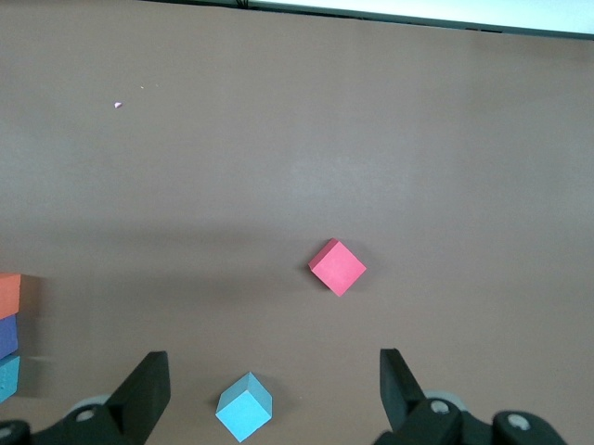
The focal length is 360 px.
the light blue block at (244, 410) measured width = 79 millimetres
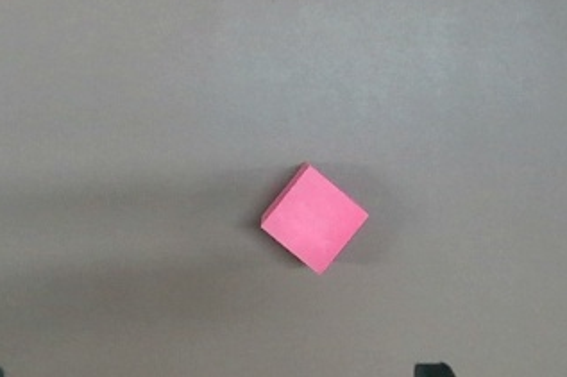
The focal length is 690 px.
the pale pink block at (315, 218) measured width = 61 millimetres
